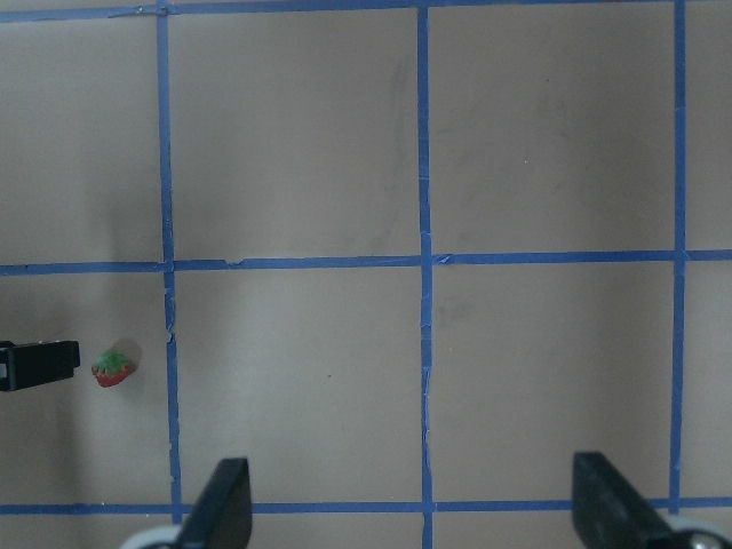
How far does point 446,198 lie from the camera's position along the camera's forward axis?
49.8 centimetres

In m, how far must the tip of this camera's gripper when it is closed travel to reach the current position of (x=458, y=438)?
0.37

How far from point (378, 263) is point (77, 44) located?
1.144 feet

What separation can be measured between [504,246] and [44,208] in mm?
438

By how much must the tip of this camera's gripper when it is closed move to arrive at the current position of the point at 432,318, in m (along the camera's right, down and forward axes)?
(0.049, -0.018, 0.344)

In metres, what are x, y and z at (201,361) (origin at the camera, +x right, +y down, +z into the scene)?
(-0.159, 0.082, 0.510)

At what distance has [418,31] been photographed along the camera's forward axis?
0.49 metres

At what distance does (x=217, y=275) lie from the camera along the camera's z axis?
19.87 inches

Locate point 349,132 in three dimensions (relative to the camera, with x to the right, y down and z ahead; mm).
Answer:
(-17, -134, 496)

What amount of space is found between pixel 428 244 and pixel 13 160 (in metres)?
0.40

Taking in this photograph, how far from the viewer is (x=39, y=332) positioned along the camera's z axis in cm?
51.0

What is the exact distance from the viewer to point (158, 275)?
506 millimetres

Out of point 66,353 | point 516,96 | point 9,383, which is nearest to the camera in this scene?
point 9,383

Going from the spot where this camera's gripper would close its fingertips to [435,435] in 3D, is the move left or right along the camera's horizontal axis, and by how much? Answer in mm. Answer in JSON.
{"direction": "right", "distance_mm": 52}

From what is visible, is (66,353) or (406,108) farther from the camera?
(406,108)

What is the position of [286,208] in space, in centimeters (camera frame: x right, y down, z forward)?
(-7.7, -6.4, 50.0)

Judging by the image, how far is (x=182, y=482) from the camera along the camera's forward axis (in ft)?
1.69

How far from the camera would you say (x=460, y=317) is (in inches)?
19.82

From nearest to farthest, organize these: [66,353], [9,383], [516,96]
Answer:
[9,383]
[66,353]
[516,96]

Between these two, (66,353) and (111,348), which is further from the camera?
(111,348)

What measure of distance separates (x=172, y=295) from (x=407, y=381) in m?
0.24

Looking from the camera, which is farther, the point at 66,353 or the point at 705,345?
the point at 705,345

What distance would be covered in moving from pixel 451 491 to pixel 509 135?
34.3 cm

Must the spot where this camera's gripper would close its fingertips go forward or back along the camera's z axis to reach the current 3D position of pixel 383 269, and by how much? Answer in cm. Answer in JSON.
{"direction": "forward", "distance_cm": 34.2}

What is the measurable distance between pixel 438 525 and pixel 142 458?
295 millimetres

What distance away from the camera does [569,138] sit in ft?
1.62

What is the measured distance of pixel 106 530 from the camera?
52.0 centimetres
